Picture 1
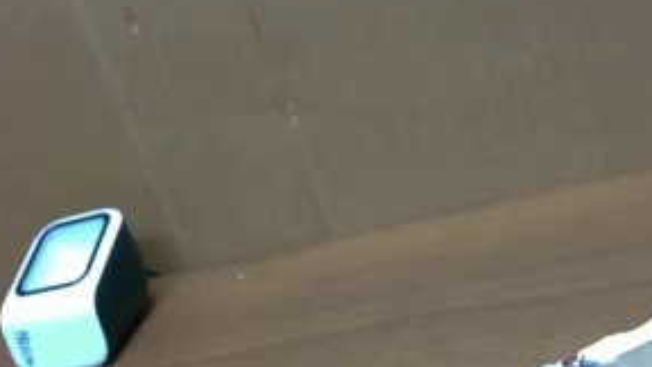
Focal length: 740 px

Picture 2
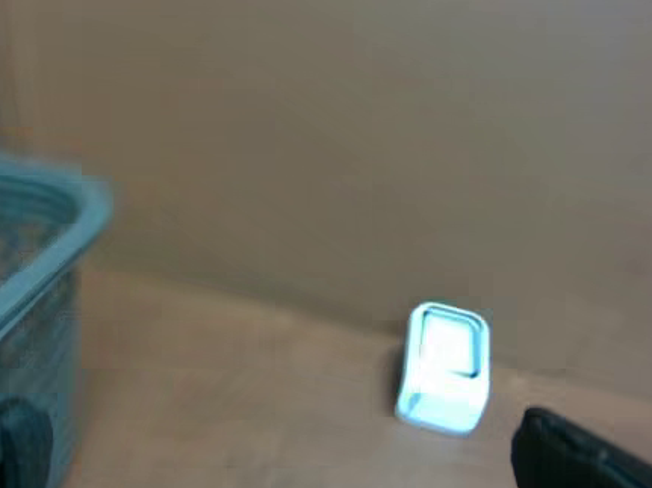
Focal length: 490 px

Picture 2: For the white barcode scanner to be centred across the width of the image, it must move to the left.
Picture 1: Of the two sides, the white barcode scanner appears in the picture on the left.
